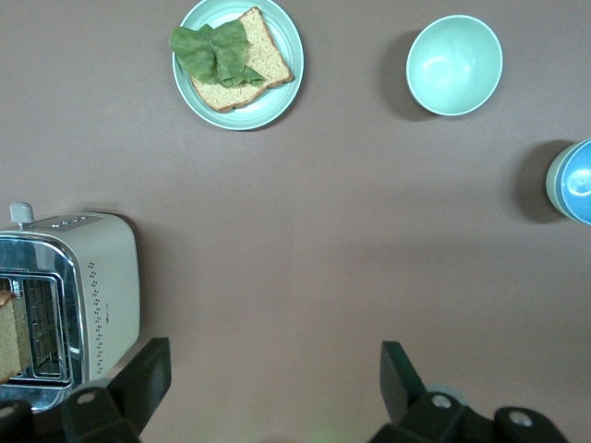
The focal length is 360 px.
quick check: the surface at 63,428 or the surface at 184,138 closer to cam?
Answer: The surface at 63,428.
quick check: the green bowl @ 454,65 or the surface at 435,326 closer to cam?
Answer: The green bowl @ 454,65.
What depth would a depth sensor at the camera report for the blue bowl @ 572,182 in inches?
Answer: 21.7 in.
depth from camera for the surface at 512,27
(Unit: inches)
Answer: 21.3 in.
Work out how far the surface at 576,273 is from the camera's viewpoint. (Unit: inches)
Answer: 23.9 in.
What depth does the camera see the surface at 91,19 at in inches?
Answer: 21.8 in.
